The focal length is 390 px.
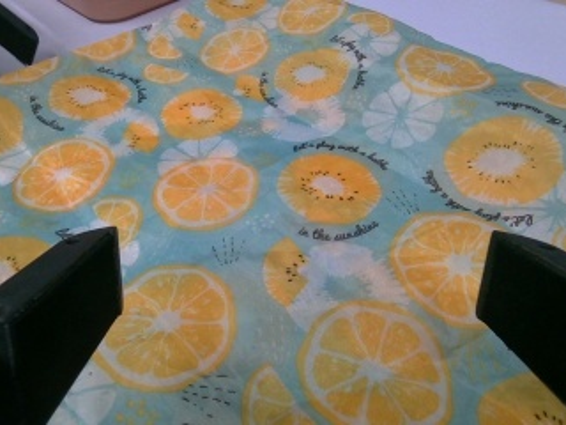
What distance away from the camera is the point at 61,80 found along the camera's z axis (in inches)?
9.51

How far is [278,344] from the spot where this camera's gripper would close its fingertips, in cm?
4.7

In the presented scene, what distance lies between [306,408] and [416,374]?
3.9cm

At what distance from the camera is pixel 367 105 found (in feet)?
0.759

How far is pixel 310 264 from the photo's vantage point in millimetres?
160

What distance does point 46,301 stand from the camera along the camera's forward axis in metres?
0.063

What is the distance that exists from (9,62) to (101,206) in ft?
0.628

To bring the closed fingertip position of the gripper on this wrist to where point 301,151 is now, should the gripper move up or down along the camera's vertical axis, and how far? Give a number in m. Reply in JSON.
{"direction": "up", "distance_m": 0.041}

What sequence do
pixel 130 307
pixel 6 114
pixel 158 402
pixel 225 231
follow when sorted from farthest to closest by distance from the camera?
pixel 6 114 → pixel 225 231 → pixel 130 307 → pixel 158 402

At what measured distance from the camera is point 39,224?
174mm

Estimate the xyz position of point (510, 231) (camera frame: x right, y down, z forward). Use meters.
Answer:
(0.098, 0.008, 0.172)

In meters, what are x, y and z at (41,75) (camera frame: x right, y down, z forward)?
(-0.158, -0.090, 0.240)

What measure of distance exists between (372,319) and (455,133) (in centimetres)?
12.2

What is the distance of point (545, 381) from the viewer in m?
0.081

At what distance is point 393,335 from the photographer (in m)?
0.141

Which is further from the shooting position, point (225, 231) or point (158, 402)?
point (225, 231)

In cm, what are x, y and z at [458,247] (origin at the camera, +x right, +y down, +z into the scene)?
(7.4, 1.5, 16.6)

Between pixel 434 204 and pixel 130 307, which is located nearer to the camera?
pixel 130 307

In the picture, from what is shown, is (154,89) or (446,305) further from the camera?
(154,89)

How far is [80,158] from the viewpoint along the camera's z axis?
0.203 meters

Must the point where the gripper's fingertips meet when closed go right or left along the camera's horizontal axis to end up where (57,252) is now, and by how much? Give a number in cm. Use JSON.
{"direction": "left", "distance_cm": 4.9}

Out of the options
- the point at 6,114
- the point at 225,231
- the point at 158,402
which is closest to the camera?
the point at 158,402

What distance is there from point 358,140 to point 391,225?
0.059 metres

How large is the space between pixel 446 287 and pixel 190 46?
0.759ft

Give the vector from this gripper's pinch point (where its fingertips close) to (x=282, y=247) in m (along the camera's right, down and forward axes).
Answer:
(-0.002, 0.006, 0.053)

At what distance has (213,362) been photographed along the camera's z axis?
0.437ft

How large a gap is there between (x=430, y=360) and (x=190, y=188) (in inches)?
5.01
